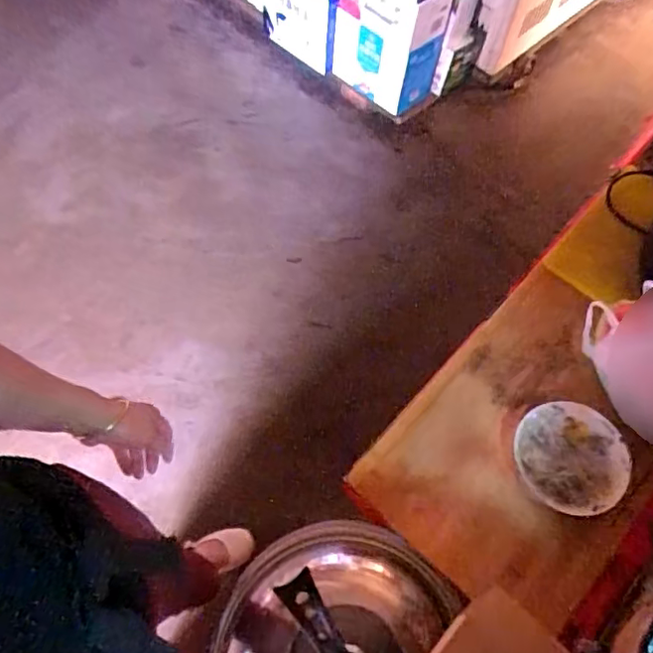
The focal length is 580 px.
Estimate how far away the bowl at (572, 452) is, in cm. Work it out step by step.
Opposite edges: (513, 458), (631, 458)
Actual size ≈ 19.0 cm
Size in the image = 631 − 513 = 118 px
Depth = focal length × actual size ÷ size in the image = 580 × 19.0 ÷ 118 = 93.4 cm
